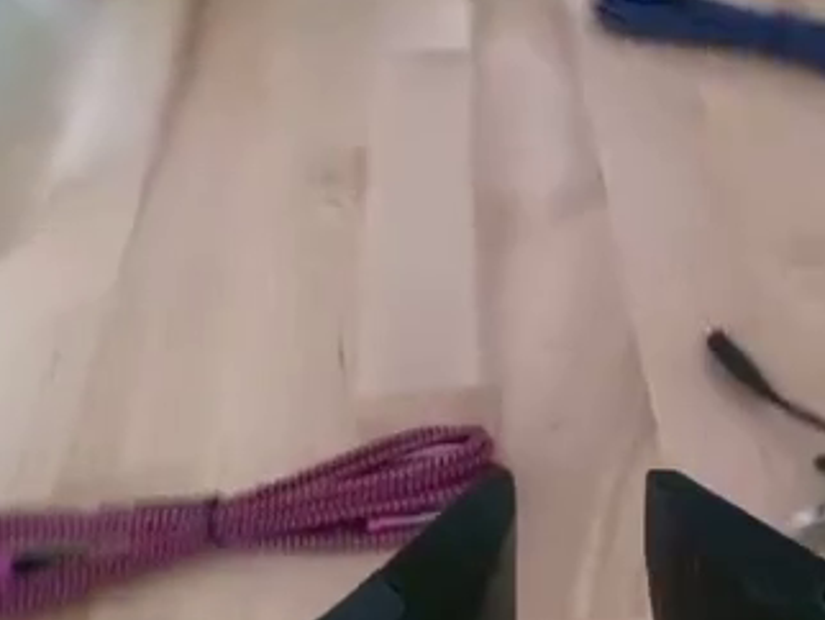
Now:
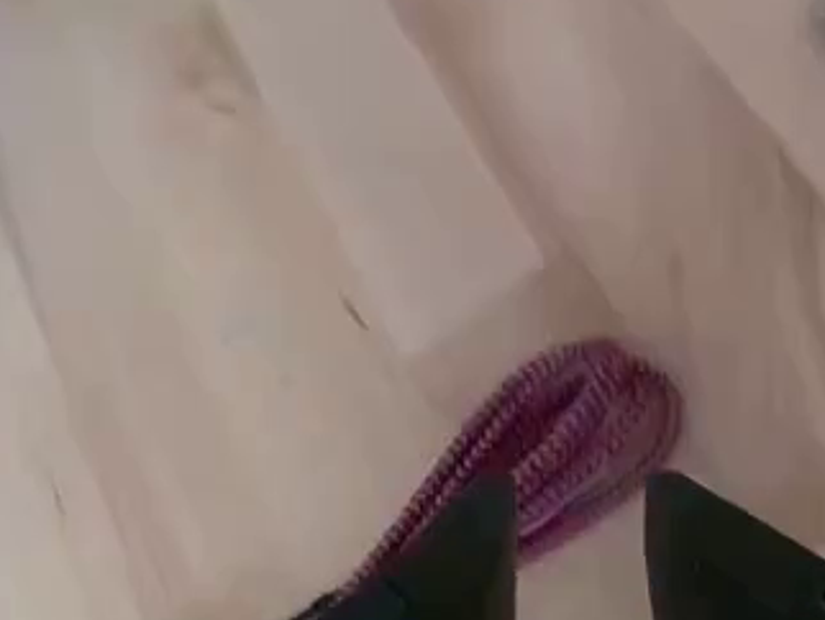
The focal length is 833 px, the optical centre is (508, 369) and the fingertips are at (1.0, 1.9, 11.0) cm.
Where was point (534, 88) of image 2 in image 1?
[529, 291]
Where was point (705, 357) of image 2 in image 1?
[542, 482]
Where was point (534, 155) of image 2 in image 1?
[508, 325]
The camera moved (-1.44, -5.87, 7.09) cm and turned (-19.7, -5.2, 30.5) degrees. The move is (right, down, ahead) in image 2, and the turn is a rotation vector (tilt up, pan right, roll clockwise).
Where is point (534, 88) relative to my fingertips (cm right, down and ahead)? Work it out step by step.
Match in image 1: (529, 291)
Lens distortion: small
Without the rotation = (529, 291) rotated by (19.7, 5.2, -30.5) degrees = (480, -28)
Shift in y = -28 - 88 = -116 px
Pixels from centre = -28 - 369 = -397 px
Depth = (focal length * move down - pixels from centre * move ahead) / shift = (833 * (-5.87) - (-397) * 7.09) / (-116) = (-4889.71 - (-2814.73)) / (-116) = -2074.98 / (-116) = 17.9 cm
Right of the camera = (x - centre x) * depth / focal length = (534 - 508) * 17.9 / 833 = 0.6 cm
Down from the camera = (y - centre y) * depth / focal length = (88 - 369) * 17.9 / 833 = -6.0 cm
Offset = (right, down, depth) - fingertips = (0.6, -6.0, 17.9) - (1.0, 1.9, 11.0) = (-0.4, -7.9, 6.9) cm
Is that point where the fingertips would close? no
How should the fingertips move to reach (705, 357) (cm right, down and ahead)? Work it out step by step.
Match in image 1: (542, 482)
Lens distortion: small
Without the rotation = (542, 482) rotated by (19.7, 5.2, -30.5) degrees = (594, 151)
Shift in y = 151 - 357 = -206 px
Pixels from centre = 151 - 369 = -218 px
Depth = (focal length * move down - pixels from centre * move ahead) / shift = (833 * (-5.87) - (-218) * 7.09) / (-206) = (-4889.71 - (-1545.62)) / (-206) = -3344.09 / (-206) = 16.2 cm
Right of the camera = (x - centre x) * depth / focal length = (705 - 508) * 16.2 / 833 = 3.8 cm
Down from the camera = (y - centre y) * depth / focal length = (357 - 369) * 16.2 / 833 = -0.2 cm
Offset = (right, down, depth) - fingertips = (3.8, -0.2, 16.2) - (1.0, 1.9, 11.0) = (2.8, -2.1, 5.2) cm
Is that point where the fingertips would close? no
